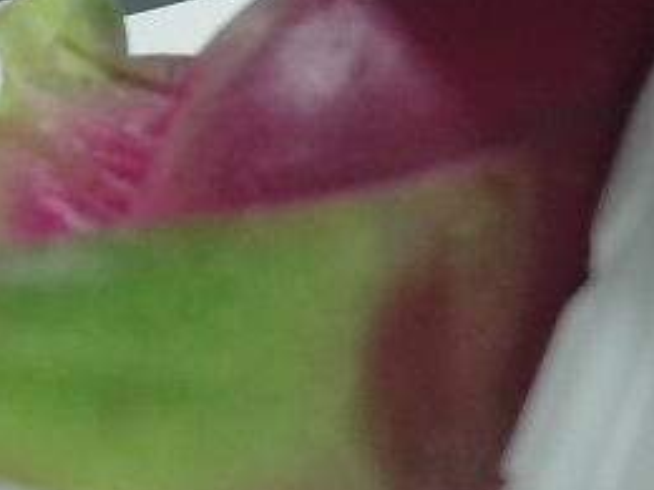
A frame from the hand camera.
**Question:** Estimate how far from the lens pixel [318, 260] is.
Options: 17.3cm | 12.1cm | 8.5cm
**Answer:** 8.5cm

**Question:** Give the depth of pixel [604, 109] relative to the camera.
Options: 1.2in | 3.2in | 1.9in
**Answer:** 3.2in

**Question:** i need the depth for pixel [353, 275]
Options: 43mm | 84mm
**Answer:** 84mm

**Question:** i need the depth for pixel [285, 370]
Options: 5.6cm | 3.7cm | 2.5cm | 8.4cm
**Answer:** 8.4cm

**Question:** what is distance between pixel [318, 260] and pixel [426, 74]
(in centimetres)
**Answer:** 1.6cm

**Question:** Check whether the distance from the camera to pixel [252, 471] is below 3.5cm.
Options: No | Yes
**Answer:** No

